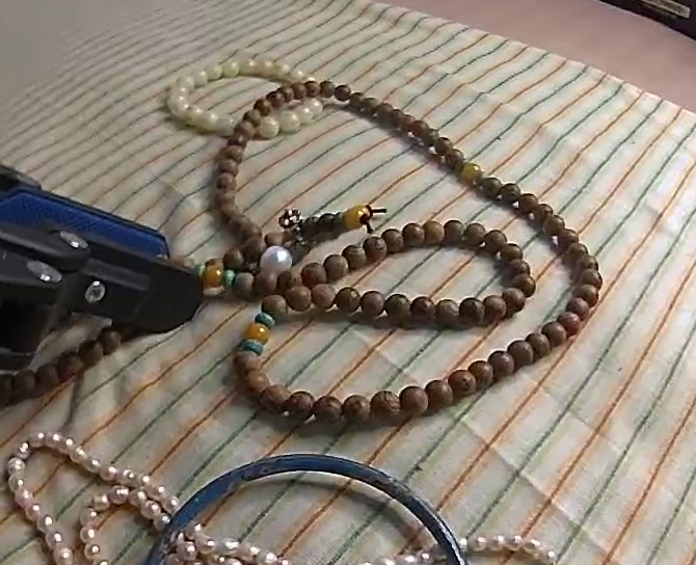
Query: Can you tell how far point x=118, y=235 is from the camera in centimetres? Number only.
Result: 16.3
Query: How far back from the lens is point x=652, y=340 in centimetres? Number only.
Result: 16.6
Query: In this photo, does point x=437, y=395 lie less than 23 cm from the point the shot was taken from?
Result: yes
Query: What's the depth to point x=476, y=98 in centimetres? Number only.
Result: 24.9
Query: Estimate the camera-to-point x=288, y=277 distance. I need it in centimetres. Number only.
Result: 17.3
